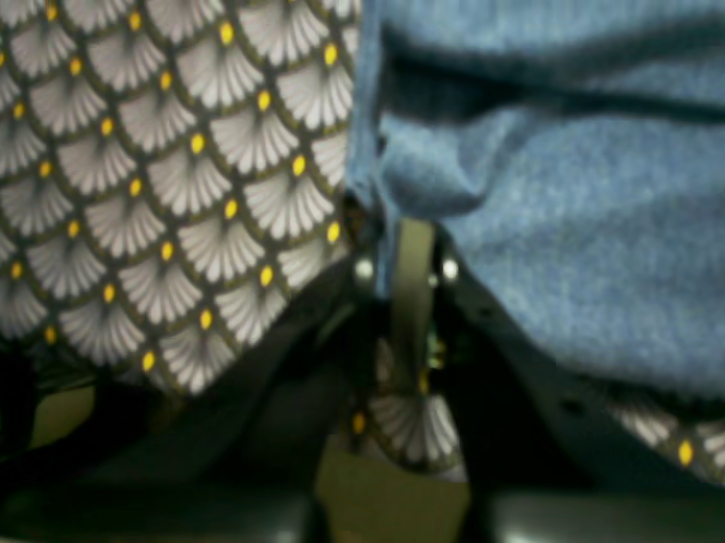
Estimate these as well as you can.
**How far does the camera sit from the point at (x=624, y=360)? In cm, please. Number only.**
10.9

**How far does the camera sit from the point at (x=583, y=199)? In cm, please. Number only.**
11.5

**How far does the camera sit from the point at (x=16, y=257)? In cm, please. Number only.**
16.8

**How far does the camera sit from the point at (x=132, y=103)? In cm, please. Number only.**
16.1

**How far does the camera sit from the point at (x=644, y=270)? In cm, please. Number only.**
11.1

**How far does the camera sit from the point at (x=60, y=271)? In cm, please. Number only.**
16.3

